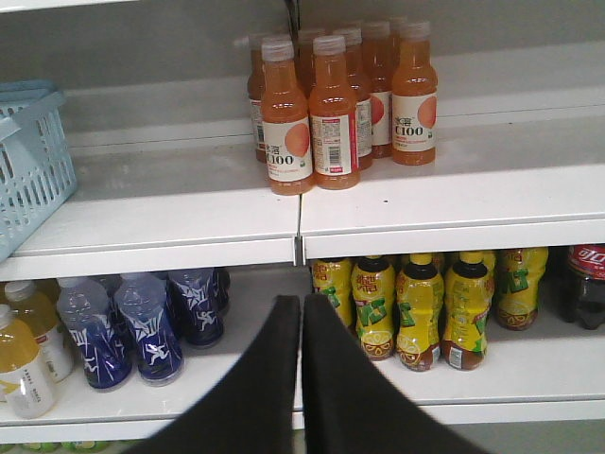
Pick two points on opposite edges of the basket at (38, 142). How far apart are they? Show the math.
Actual size ≈ 21.4 cm
Opposite edges: (38, 80), (38, 226)
Size in pixels = 226 - 80 = 146 px
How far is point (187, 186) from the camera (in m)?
0.711
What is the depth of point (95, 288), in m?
0.705
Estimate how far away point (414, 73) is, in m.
0.653
